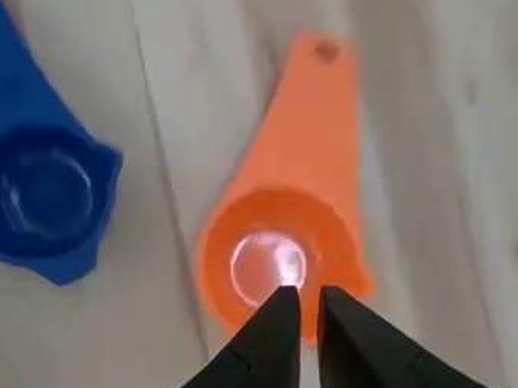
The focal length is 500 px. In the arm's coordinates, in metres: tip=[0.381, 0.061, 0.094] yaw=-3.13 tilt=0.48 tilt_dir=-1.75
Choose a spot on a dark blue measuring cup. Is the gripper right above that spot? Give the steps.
Dark blue measuring cup: at (37, 172)
Where the gripper would land: (268, 295)
Offset right in the image ≈ -0.088 m
Offset up in the image ≈ 0.046 m
Image right, in the arm's axes = (cos(yaw), sin(yaw)) = (cos(-3.13), sin(-3.13)) = (-1.000, -0.012)
Image up, in the arm's axes = (-sin(yaw), cos(yaw)) = (0.012, -1.000)
Move = offset right · image right + offset up · image up = -0.088 · (-1.000, -0.012) + 0.046 · (0.012, -1.000) = (0.089, -0.045) m
Target = tip + move = (0.381, 0.061) + (0.089, -0.045) = (0.470, 0.016) m
Length of the move = √(0.089² + (-0.045)²) = 0.100 m
Lined up (within 0.02 m)? 0.100 ≥ 0.02, so no
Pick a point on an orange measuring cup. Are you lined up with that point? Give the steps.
Orange measuring cup: at (279, 238)
Where the gripper would land: (268, 295)
Offset right in the image ≈ 0.002 m
Offset up in the image ≈ 0.022 m
Image right, in the arm's axes = (cos(yaw), sin(yaw)) = (cos(-3.13), sin(-3.13)) = (-1.000, -0.012)
Image up, in the arm's axes = (-sin(yaw), cos(yaw)) = (0.012, -1.000)
Move = offset right · image right + offset up · image up = 0.002 · (-1.000, -0.012) + 0.022 · (0.012, -1.000) = (-0.002, -0.022) m
Target = tip + move = (0.381, 0.061) + (-0.002, -0.022) = (0.379, 0.039) m
Length of the move = √((-0.002)² + (-0.022)²) = 0.022 m
Lined up (within 0.02 m)? 0.022 ≥ 0.02, so no
